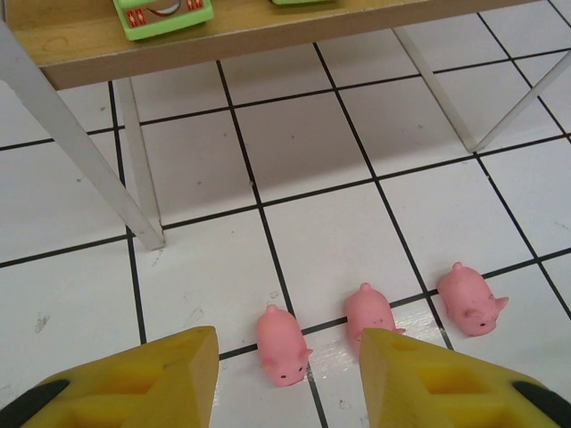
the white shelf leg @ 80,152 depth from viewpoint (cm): 15
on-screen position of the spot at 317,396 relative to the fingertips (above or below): below
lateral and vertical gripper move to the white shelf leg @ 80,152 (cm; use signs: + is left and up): [9, 3]
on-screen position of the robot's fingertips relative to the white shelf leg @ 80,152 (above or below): below
